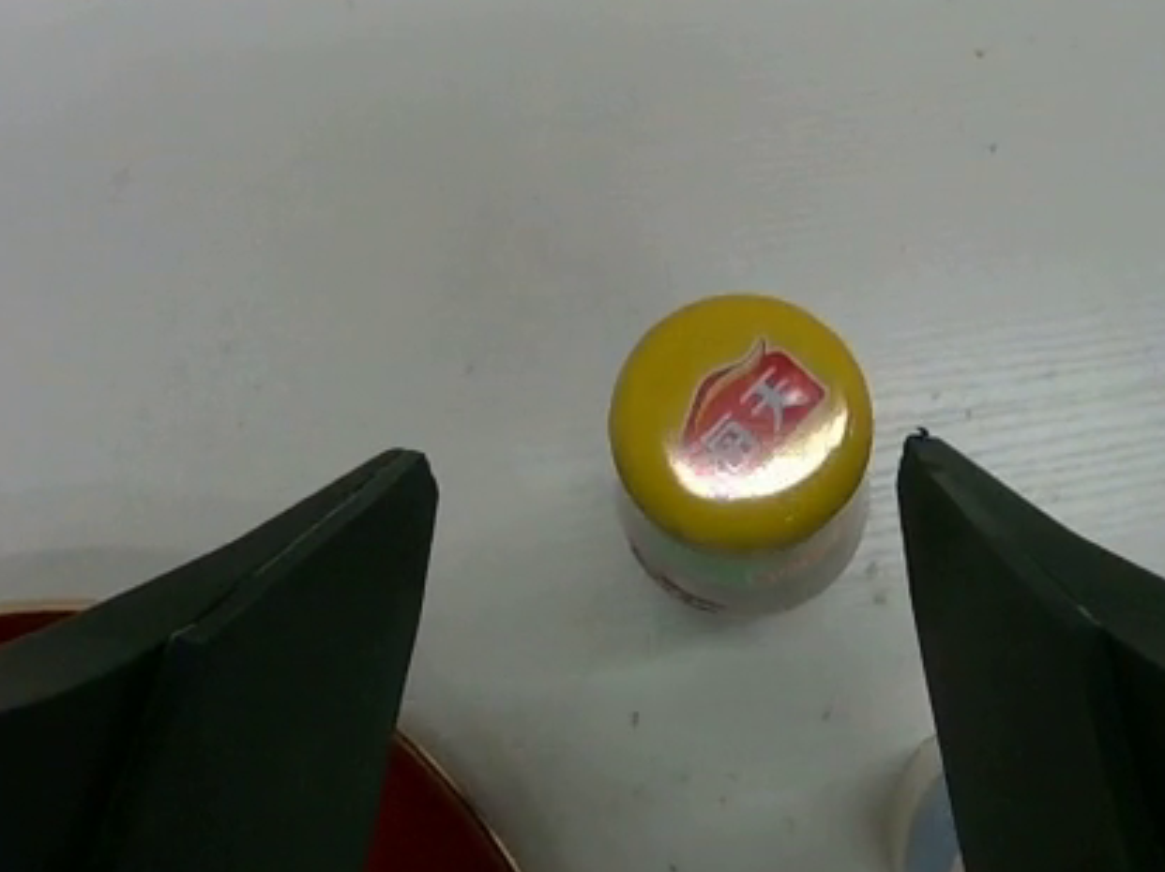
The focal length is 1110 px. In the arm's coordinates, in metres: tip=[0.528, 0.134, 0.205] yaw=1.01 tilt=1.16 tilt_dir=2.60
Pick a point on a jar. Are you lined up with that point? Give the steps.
Jar: at (741, 395)
Where the gripper would land if lowered vertically: (662, 471)
Offset right in the picture ~ 0.011 m
Offset up in the picture ~ 0.007 m
Picture right, in the arm's axes = (cos(yaw), sin(yaw)) = (cos(1.01), sin(1.01)) = (0.532, 0.847)
Picture up, in the arm's axes = (-sin(yaw), cos(yaw)) = (-0.847, 0.532)
Move = offset right * picture right + offset up * picture up = 0.011 * (0.532, 0.847) + 0.007 * (-0.847, 0.532) = (0.000, 0.013) m
Target = tip + move = (0.528, 0.134) + (0.000, 0.013) = (0.528, 0.147) m
Distance to move = sqrt(0.000**2 + 0.013**2) = 0.013 m
Lined up (within 0.02 m)? 0.013 < 0.02, so yes
